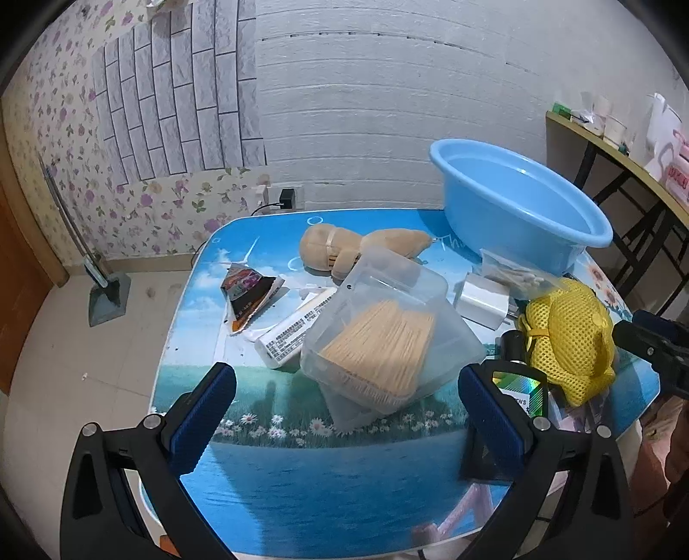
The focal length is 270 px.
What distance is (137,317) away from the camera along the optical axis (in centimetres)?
86.2

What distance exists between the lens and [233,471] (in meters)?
0.13

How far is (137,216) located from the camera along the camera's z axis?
2.655 ft

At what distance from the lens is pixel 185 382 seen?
0.564 feet

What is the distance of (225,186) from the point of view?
2.509ft

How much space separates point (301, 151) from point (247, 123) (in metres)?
0.19

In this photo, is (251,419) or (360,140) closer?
(251,419)

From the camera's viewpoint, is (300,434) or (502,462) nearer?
(502,462)

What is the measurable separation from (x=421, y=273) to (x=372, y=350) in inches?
3.09

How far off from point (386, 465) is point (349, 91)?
76.4 centimetres

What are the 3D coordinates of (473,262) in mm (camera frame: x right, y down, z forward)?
(143, -29, 272)

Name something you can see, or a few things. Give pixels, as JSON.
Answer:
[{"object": "clear plastic toothpick box", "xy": [388, 336]}]

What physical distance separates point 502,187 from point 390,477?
1.339ft

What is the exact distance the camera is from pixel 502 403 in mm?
71

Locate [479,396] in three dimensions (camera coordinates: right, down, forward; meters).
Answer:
(0.049, 0.040, 0.083)

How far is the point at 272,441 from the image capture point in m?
0.15

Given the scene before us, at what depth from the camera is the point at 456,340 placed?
16.9 centimetres

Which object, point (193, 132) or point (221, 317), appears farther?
point (193, 132)
